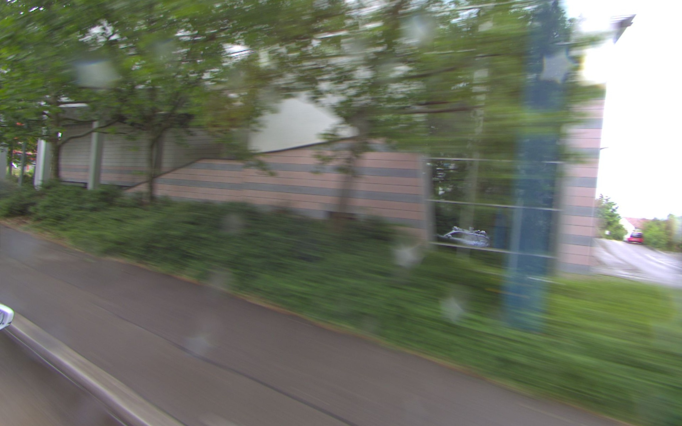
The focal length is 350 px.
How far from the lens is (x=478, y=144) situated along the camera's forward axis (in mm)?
3572

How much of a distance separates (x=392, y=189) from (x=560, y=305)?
6.79 meters

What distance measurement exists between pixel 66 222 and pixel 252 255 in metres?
6.51

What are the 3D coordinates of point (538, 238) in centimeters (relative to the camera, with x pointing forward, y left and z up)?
(380, -212, -16)

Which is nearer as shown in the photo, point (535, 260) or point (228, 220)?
point (535, 260)

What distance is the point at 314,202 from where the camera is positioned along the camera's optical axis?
12181 mm

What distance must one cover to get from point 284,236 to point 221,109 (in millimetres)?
2260

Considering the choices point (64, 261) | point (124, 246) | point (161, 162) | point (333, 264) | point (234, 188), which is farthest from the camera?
point (161, 162)

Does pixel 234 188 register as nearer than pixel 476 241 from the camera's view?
No

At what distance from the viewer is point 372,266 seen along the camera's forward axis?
16.5ft

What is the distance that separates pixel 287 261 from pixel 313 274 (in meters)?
0.59

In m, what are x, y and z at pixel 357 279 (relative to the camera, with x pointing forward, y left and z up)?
(4.96, -0.22, -0.78)

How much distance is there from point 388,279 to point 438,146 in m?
1.69

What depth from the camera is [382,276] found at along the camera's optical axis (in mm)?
4975

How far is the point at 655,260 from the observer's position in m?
31.3

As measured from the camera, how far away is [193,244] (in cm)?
626

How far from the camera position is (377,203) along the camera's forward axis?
1139cm

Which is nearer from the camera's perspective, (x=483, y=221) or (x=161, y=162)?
(x=483, y=221)

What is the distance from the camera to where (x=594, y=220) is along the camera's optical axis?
364 inches

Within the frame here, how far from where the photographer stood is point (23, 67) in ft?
24.5

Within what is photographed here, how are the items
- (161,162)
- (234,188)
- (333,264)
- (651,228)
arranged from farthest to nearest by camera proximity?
(651,228), (161,162), (234,188), (333,264)

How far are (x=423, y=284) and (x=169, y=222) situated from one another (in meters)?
5.01

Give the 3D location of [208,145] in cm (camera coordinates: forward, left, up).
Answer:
(1917, 735, 405)
